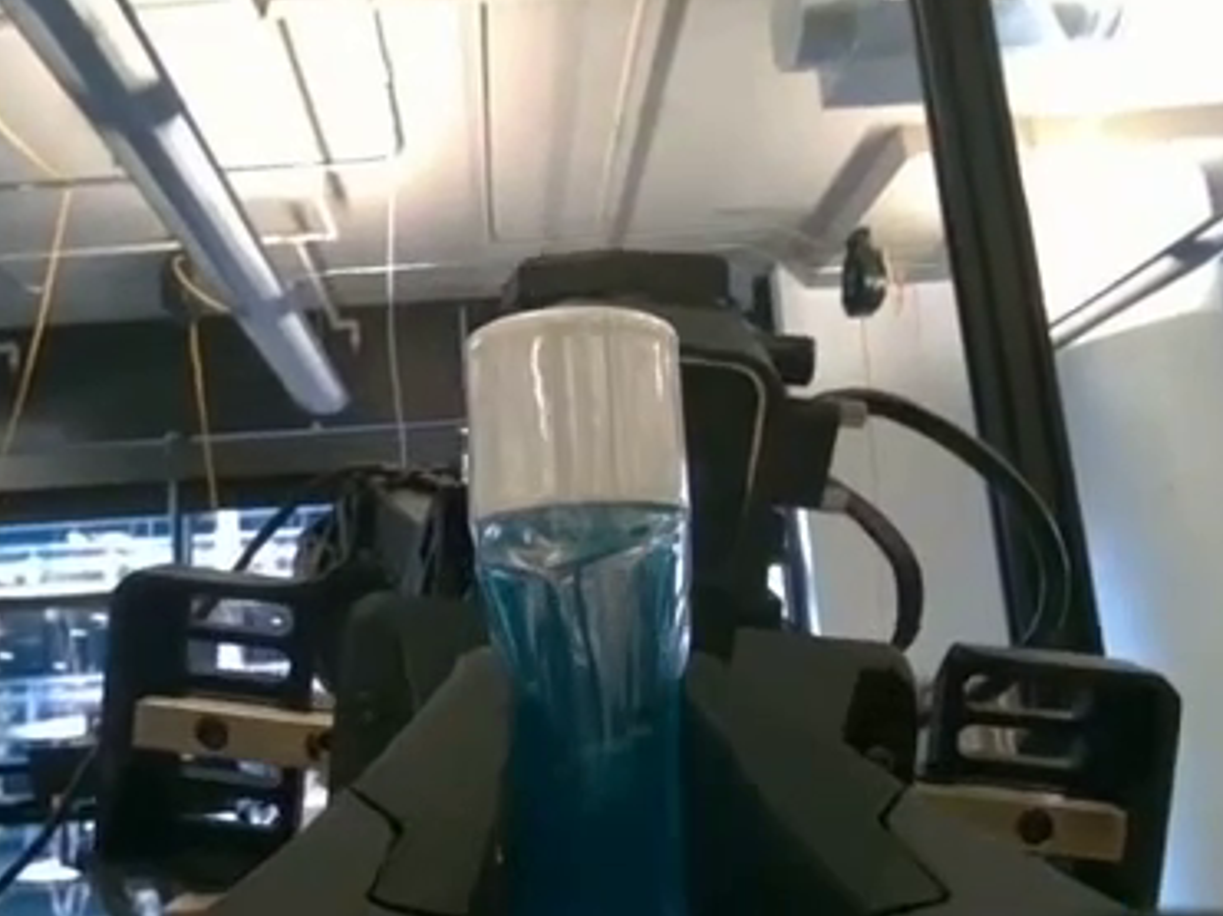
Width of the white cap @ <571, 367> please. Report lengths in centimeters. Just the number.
2.0
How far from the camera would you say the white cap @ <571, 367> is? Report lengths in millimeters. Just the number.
95
